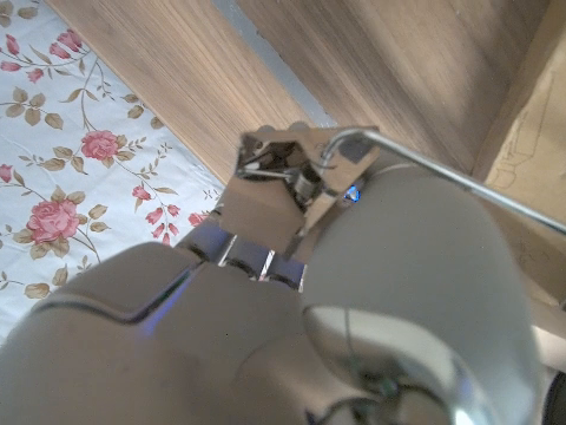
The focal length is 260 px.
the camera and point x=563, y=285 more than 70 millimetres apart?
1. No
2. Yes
2. Yes
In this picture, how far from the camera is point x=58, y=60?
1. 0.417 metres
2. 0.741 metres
1. 0.417 metres
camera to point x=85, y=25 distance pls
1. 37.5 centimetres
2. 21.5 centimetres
1. 37.5 centimetres
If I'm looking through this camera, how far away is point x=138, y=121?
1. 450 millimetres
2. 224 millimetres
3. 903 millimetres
1. 450 millimetres
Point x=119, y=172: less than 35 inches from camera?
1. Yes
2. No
1. Yes
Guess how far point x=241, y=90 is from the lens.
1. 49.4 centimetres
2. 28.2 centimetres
2. 28.2 centimetres
